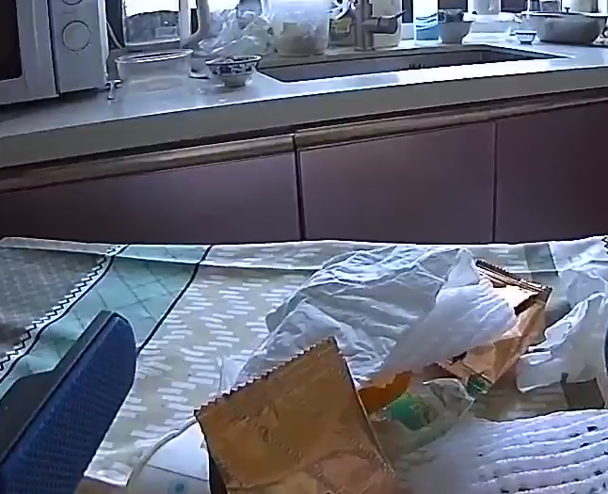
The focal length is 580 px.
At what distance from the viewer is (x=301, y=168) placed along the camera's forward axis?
800 mm

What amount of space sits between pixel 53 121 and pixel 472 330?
0.642 meters

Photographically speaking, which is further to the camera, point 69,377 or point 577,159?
point 577,159

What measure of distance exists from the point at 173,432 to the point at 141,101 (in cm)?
60.8

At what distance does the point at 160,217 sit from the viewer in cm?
76.1

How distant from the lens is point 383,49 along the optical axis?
4.157 feet

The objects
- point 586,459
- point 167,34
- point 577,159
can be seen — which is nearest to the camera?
point 586,459

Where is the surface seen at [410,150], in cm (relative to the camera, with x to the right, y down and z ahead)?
(15.9, -14.3, 84.3)

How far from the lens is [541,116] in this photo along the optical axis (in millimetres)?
907

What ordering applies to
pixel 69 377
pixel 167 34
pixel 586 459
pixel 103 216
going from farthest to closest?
pixel 167 34 → pixel 103 216 → pixel 586 459 → pixel 69 377

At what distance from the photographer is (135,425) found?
311 millimetres

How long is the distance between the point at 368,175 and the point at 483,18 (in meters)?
0.816

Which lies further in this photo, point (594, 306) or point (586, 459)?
point (594, 306)

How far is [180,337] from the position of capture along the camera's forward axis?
0.391 meters

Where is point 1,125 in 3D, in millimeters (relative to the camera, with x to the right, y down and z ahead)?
(-430, -153, 723)

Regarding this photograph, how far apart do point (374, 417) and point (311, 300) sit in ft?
0.308

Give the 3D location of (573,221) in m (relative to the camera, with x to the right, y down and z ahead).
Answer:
(0.512, -0.037, 1.020)

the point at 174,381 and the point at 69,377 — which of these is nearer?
the point at 69,377

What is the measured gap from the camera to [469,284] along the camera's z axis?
0.964 ft

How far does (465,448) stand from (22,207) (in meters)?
0.652

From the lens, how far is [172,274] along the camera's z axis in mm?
479

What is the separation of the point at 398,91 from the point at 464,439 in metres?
0.648

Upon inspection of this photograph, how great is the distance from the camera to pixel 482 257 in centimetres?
45.8
